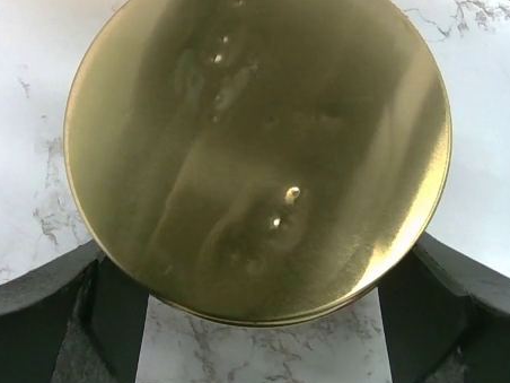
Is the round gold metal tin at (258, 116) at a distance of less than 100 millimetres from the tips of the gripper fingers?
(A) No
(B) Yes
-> (B)
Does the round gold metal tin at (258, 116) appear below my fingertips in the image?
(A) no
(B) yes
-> (A)
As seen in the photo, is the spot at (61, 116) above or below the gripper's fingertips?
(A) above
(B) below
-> (A)
